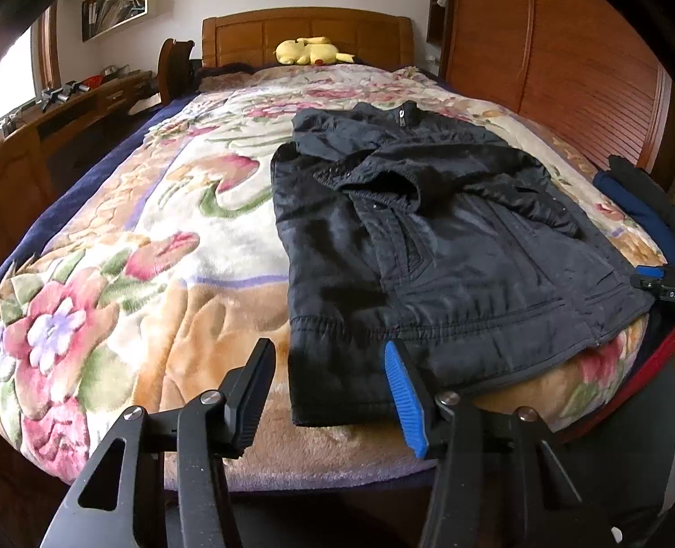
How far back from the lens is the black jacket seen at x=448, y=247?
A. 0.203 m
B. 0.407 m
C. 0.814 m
A

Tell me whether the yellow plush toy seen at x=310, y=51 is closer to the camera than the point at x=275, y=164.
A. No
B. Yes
A

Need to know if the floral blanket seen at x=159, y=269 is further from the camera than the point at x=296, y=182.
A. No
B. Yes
A

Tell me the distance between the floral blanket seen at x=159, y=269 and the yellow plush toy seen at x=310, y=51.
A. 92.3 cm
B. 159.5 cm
B

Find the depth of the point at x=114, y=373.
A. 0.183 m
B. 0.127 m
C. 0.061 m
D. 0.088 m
B

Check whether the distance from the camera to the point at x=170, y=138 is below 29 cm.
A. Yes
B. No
B

